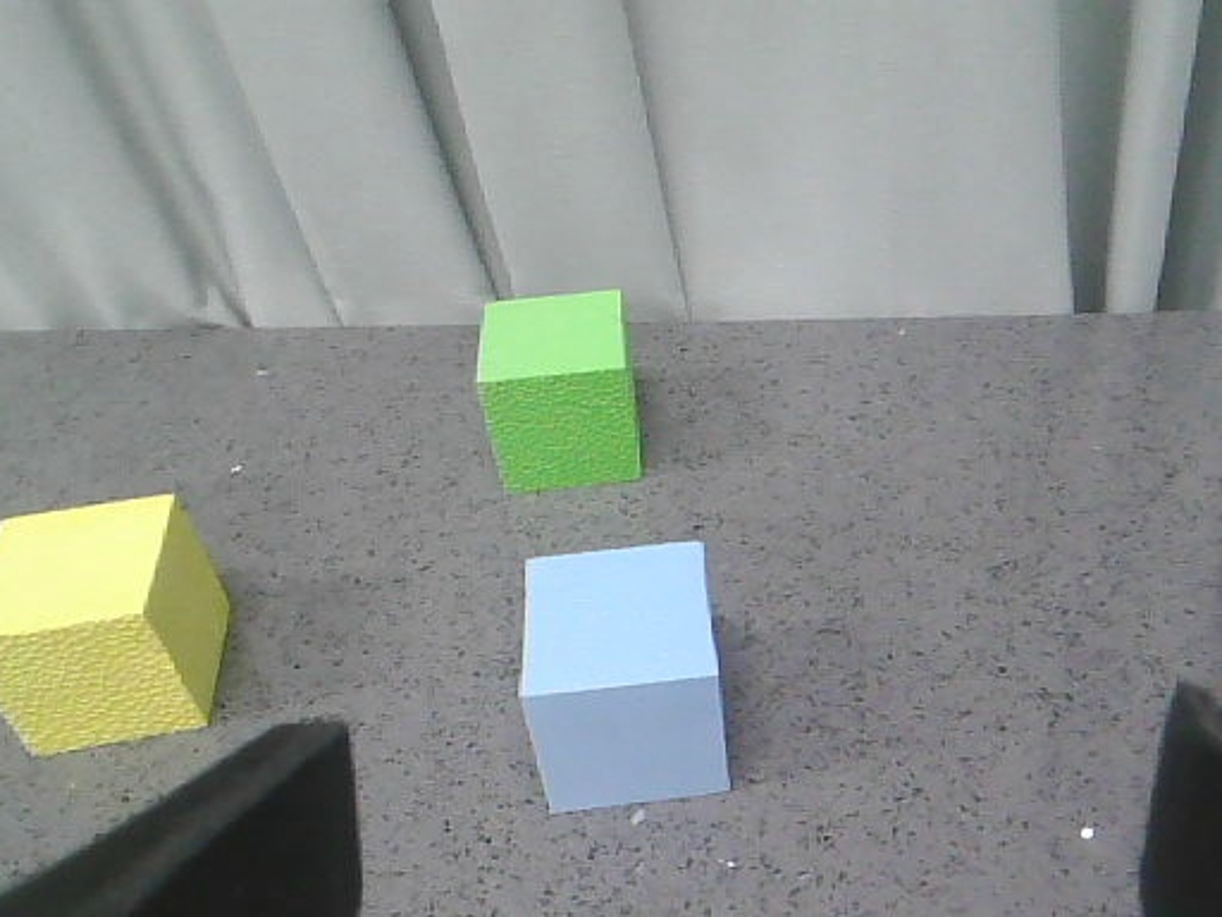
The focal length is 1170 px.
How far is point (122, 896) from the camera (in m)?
0.068
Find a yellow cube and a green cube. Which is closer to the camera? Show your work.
Yellow cube: at (106, 607), depth ≈ 38.4 cm
Green cube: at (557, 376), depth ≈ 47.2 cm
Comparison: 38.4 < 47.2
Closer to the camera: yellow cube
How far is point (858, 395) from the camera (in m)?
0.553
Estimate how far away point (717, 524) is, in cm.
49.0
